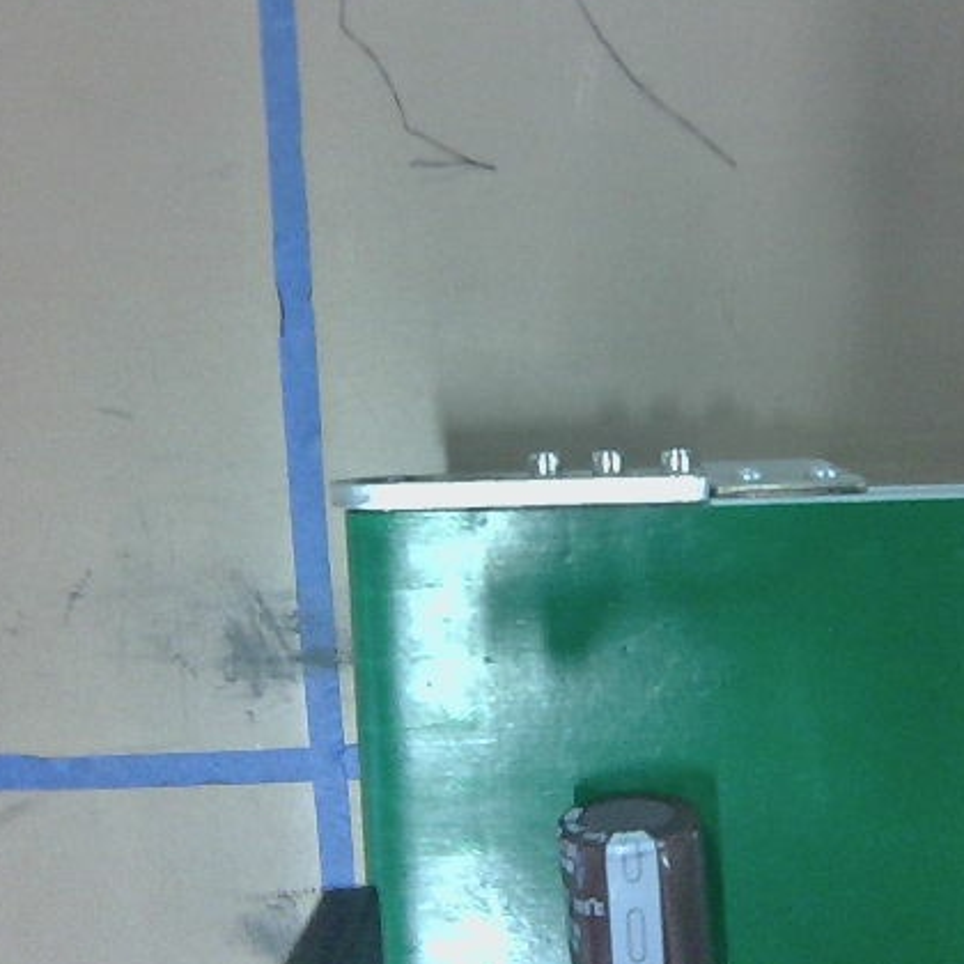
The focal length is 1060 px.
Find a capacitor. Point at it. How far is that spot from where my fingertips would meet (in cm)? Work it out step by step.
Where the fingertips would meet: pixel (696, 906), depth: about 16.0 cm
Capacitor: pixel (641, 951), depth: about 23.2 cm
Forward = object depth - fingertip depth = 23.2 - 16.0 = 7.2 cm
Right of the fingertips: about -0.7 cm
Down from the fingertips: about 3.6 cm
Total distance = sqrt(forward^2 + right^2 + down^2) = sqrt(7.2^2 + (-0.7)^2 + 3.6^2) = 8.1 cm
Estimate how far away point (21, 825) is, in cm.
31.4
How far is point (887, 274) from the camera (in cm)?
28.7
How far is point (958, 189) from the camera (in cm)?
28.4
